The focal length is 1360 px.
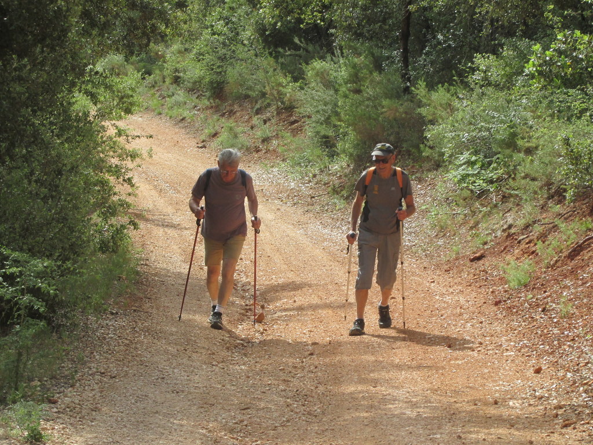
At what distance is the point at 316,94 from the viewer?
141 ft

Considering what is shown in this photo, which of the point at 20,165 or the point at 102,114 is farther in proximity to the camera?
the point at 102,114

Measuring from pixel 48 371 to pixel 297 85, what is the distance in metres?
36.7

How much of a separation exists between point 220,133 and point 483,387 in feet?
134

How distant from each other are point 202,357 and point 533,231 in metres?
8.94

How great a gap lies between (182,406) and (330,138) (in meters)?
30.7

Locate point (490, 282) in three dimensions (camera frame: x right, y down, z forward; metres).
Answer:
(2.91, 0.89, 20.37)

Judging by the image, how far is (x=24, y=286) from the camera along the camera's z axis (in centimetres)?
1134

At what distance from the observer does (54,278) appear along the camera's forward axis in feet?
44.7

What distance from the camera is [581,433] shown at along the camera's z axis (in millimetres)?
10086

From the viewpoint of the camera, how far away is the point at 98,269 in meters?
17.0

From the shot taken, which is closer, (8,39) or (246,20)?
(8,39)

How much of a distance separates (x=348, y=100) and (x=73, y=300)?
77.8ft

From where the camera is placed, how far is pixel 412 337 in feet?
51.4

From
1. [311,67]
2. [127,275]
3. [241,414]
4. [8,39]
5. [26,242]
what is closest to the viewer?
[241,414]

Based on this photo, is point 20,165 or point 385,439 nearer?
point 385,439

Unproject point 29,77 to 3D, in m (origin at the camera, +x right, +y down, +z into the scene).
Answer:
(-3.15, -1.71, 16.00)

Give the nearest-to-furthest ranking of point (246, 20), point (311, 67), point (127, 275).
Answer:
point (127, 275) → point (311, 67) → point (246, 20)

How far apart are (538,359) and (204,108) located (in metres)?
46.5

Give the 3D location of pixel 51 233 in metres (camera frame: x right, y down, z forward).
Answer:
(-2.57, 0.12, 14.23)

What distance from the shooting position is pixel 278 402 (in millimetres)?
11922

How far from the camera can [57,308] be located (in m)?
14.4

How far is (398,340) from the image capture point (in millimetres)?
15328
